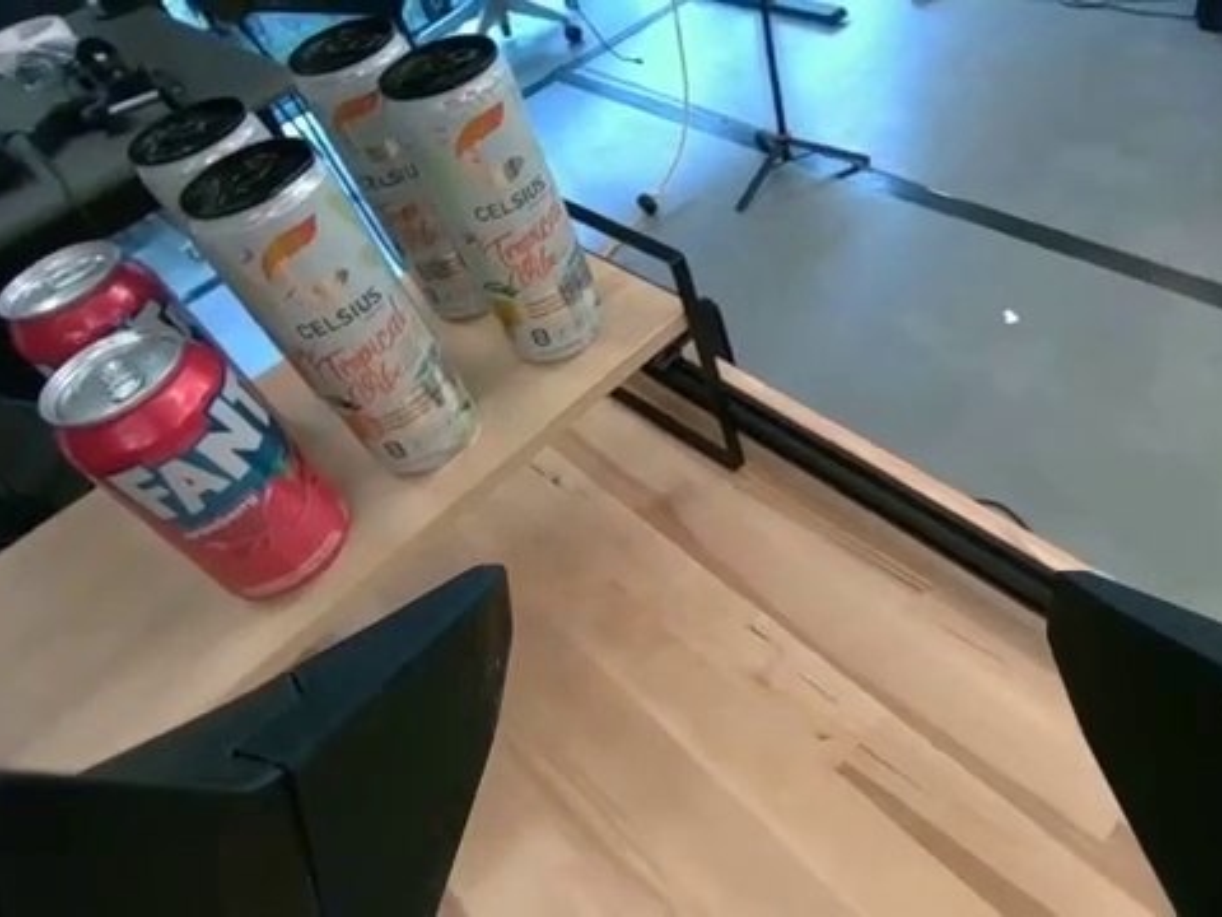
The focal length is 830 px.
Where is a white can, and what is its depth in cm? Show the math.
Pixel: (212, 128)
Edge pixels: (151, 189), (238, 103)
Size in pixels = √((238 - 151)² + (189 - 103)²) = 122 px
Actual size ≈ 5.4 cm
Distance = focal length · actual size / size in pixels = 830 · 5.4 / 122 = 36.7 cm
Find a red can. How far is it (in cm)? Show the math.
Pixel: (174, 434)
Edge pixels: (87, 350), (314, 576)
Size in pixels = √((314 - 87)² + (576 - 350)²) = 320 px
Actual size ≈ 12.6 cm
Distance = focal length · actual size / size in pixels = 830 · 12.6 / 320 = 32.7 cm
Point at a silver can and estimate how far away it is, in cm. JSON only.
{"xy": [342, 59], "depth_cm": 38.4}
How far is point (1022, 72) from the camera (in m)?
2.493
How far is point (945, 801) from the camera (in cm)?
40.8
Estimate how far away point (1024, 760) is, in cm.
41.3
